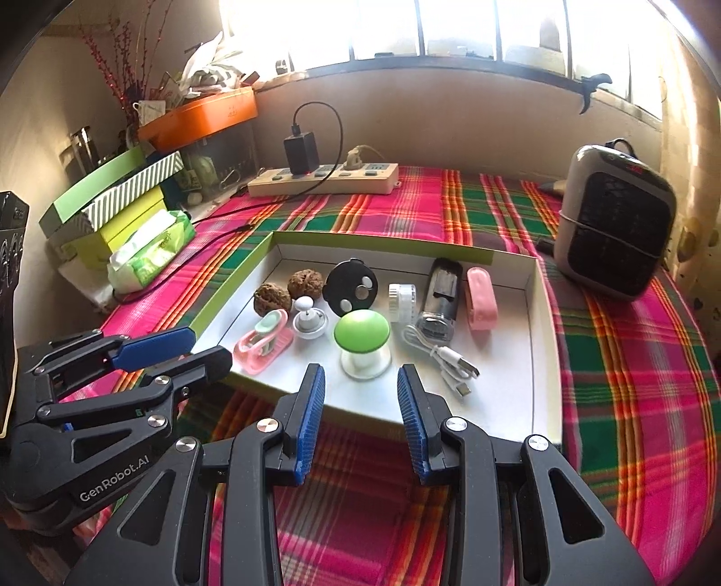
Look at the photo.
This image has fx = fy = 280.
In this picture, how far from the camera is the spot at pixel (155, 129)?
about 36.8cm

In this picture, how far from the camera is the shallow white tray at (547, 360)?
about 13.5cm

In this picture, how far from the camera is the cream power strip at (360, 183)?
about 36.8cm

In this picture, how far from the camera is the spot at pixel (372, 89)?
about 40.6cm

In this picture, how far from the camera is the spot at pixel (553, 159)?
about 36.0cm

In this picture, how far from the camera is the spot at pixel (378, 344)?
about 15.4cm

